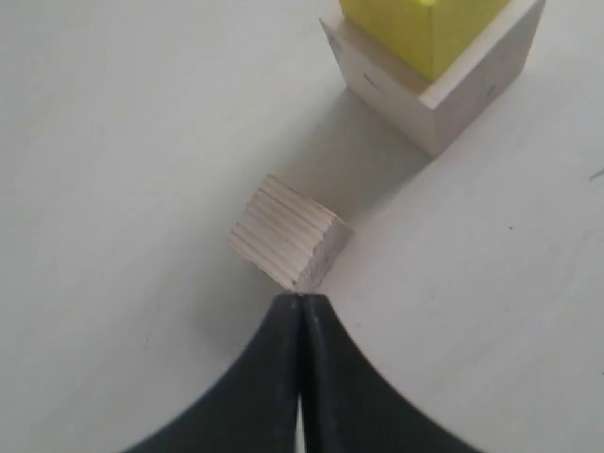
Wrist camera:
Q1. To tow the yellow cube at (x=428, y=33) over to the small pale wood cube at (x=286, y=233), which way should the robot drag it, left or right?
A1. left

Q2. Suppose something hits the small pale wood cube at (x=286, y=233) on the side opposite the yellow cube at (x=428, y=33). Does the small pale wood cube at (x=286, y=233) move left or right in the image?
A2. right

